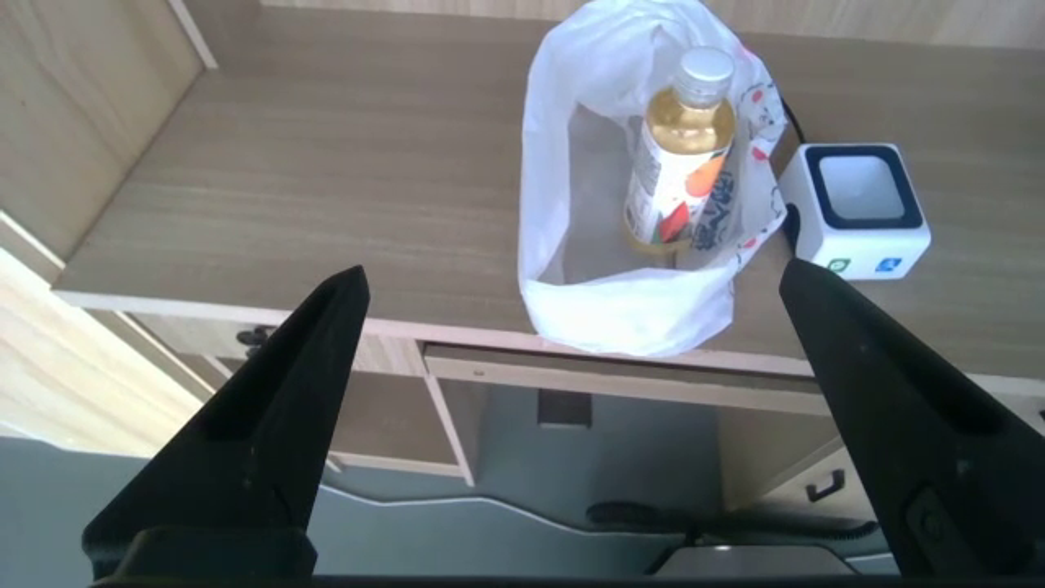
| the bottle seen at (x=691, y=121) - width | 64 millimeters |
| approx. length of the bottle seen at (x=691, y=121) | 173 millimeters |
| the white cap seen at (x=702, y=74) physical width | 35 millimeters |
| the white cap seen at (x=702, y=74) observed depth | 352 millimeters |
